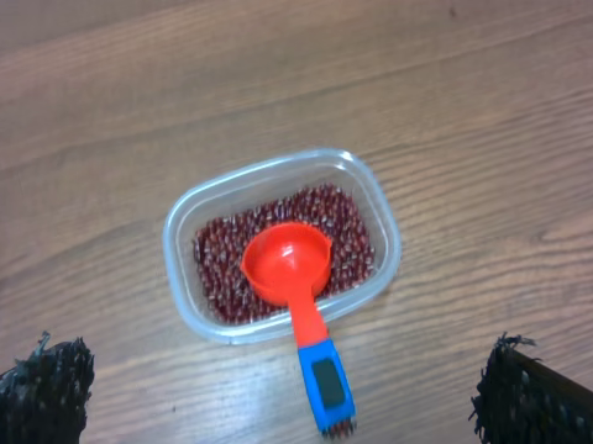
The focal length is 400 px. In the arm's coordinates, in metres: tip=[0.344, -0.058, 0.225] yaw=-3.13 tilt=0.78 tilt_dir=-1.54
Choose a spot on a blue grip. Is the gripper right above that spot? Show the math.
Blue grip: at (328, 390)
Where the gripper would land: (296, 368)
Offset right in the image ≈ 0.018 m
Offset up in the image ≈ -0.011 m
Image right, in the arm's axes = (cos(yaw), sin(yaw)) = (cos(-3.13), sin(-3.13)) = (-1.000, -0.012)
Image up, in the arm's axes = (-sin(yaw), cos(yaw)) = (0.012, -1.000)
Move = offset right × image right + offset up × image up = 0.018 × (-1.000, -0.012) + (-0.011) × (0.012, -1.000) = (-0.018, 0.011) m
Goal = tip + move = (0.344, -0.058) + (-0.018, 0.011) = (0.326, -0.047) m
Distance to move = √((-0.018)² + 0.011²) = 0.021 m
Lined up (within 0.02 m)? 0.021 ≥ 0.02, so no
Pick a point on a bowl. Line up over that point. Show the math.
Bowl: at (267, 180)
Where the gripper would land: (296, 368)
Offset right in the image ≈ -0.021 m
Offset up in the image ≈ 0.133 m
Image right, in the arm's axes = (cos(yaw), sin(yaw)) = (cos(-3.13), sin(-3.13)) = (-1.000, -0.012)
Image up, in the arm's axes = (-sin(yaw), cos(yaw)) = (0.012, -1.000)
Move = offset right × image right + offset up × image up = -0.021 × (-1.000, -0.012) + 0.133 × (0.012, -1.000) = (0.023, -0.133) m
Goal = tip + move = (0.344, -0.058) + (0.023, -0.133) = (0.367, -0.191) m
Distance to move = √(0.023² + (-0.133)²) = 0.135 m
Lined up to begin with (within 0.02 m)? 0.135 ≥ 0.02, so no
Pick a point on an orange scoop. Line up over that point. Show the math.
Orange scoop: at (287, 252)
Where the gripper would land: (296, 368)
Offset right in the image ≈ -0.007 m
Offset up in the image ≈ 0.085 m
Image right, in the arm's axes = (cos(yaw), sin(yaw)) = (cos(-3.13), sin(-3.13)) = (-1.000, -0.012)
Image up, in the arm's axes = (-sin(yaw), cos(yaw)) = (0.012, -1.000)
Move = offset right × image right + offset up × image up = -0.007 × (-1.000, -0.012) + 0.085 × (0.012, -1.000) = (0.008, -0.085) m
Goal = tip + move = (0.344, -0.058) + (0.008, -0.085) = (0.352, -0.143) m
Distance to move = √(0.008² + (-0.085)²) = 0.085 m
Lined up to begin with (within 0.02 m)? 0.085 ≥ 0.02, so no
